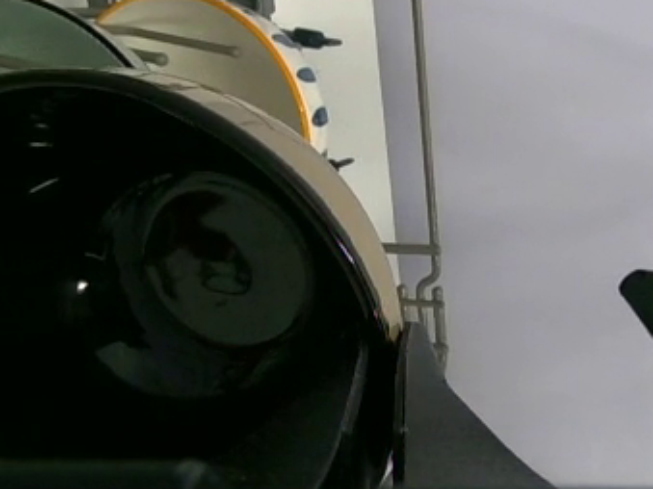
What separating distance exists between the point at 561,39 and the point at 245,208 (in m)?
0.55

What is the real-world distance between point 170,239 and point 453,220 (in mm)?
570

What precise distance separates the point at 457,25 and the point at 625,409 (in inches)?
15.80

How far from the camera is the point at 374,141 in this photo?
67.3 cm

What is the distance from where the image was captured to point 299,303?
181 millimetres

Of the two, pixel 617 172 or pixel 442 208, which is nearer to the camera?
pixel 617 172

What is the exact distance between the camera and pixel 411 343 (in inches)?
4.99

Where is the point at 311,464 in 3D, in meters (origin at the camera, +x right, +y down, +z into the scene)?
(-0.001, 0.023, 0.079)

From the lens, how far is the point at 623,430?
71.4 centimetres

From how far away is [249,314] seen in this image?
7.44 inches

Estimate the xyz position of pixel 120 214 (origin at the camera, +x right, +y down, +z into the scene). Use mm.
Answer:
(-49, -7, 187)

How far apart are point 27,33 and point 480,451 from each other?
7.88 inches

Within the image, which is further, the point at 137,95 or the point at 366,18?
the point at 366,18

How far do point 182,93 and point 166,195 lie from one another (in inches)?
2.13

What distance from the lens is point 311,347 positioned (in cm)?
18.0

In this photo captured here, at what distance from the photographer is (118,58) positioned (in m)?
0.23

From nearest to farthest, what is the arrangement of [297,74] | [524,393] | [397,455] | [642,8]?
1. [397,455]
2. [297,74]
3. [642,8]
4. [524,393]

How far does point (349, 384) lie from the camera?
10.7cm

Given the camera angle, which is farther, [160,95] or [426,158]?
[426,158]

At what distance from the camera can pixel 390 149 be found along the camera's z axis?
734mm

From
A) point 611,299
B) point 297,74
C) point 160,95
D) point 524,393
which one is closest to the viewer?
point 160,95

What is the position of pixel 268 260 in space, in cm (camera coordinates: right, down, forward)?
(-1.3, 0.4, 18.1)

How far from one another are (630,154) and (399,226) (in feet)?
0.76
